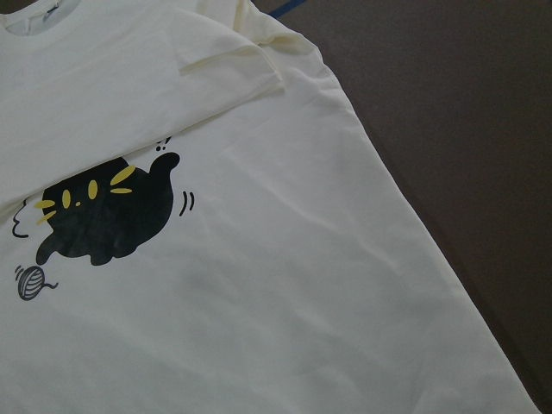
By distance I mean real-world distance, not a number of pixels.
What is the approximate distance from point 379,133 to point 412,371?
166 millimetres

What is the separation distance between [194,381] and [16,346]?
0.18m

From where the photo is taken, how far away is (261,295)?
0.942 feet

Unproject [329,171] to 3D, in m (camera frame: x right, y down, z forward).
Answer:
(0.039, -0.026, 0.302)

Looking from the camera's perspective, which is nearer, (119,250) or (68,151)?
(119,250)

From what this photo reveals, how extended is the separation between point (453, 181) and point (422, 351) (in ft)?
0.37

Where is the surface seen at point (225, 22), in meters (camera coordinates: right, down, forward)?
(-0.049, -0.173, 0.376)

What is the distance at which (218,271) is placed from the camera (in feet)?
0.99

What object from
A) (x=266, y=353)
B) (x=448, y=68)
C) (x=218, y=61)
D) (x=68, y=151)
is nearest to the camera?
(x=266, y=353)

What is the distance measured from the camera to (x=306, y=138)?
1.040ft

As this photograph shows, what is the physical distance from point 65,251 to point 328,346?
0.25 meters

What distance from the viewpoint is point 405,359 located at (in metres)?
0.25

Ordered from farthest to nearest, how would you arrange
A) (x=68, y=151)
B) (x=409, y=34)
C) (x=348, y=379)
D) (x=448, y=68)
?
1. (x=68, y=151)
2. (x=409, y=34)
3. (x=448, y=68)
4. (x=348, y=379)

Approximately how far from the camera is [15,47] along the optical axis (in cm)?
48.5

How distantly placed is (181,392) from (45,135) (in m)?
0.30

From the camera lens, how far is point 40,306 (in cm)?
34.8

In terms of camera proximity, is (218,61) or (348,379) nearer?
(348,379)

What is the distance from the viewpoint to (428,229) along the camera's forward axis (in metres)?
0.27

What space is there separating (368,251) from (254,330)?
97mm

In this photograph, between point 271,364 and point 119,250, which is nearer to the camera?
point 271,364

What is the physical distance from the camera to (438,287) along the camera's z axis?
251mm

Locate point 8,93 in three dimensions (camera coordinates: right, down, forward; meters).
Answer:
(-0.312, -0.130, 0.460)

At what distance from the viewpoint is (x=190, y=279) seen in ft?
1.01
